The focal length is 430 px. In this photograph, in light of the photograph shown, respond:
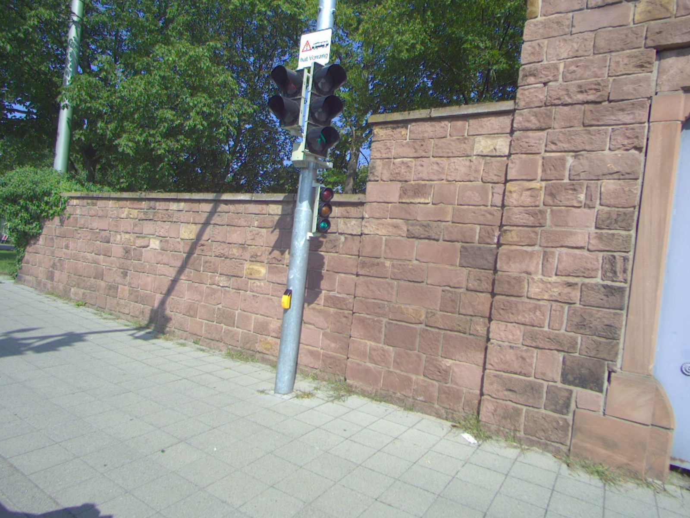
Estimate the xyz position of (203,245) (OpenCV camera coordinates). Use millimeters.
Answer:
(-2077, -189, 6262)

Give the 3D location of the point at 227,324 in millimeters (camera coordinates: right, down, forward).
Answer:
(-1608, 864, 5797)

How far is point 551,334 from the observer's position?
3.58 meters

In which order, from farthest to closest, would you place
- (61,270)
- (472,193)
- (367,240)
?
(61,270) → (367,240) → (472,193)

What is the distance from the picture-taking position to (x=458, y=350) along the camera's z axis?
403cm

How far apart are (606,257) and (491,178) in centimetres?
118

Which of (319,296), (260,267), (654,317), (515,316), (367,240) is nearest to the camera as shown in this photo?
(654,317)

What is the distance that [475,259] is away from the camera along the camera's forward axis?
13.2 ft

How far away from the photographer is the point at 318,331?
16.4 feet

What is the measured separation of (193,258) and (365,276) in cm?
298

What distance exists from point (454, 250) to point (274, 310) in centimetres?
245

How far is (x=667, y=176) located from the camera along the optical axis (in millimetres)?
3307

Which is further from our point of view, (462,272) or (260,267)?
(260,267)

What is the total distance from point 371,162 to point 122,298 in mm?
5119

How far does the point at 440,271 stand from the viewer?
4.20 m

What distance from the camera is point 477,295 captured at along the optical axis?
13.1 feet

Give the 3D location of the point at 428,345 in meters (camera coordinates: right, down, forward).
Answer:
(0.83, 0.82, 4.18)

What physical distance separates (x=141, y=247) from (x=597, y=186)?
257 inches

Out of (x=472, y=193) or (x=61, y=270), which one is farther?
(x=61, y=270)

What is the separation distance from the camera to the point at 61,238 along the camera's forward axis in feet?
28.2

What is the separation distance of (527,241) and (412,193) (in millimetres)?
1256

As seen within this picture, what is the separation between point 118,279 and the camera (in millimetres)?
7404
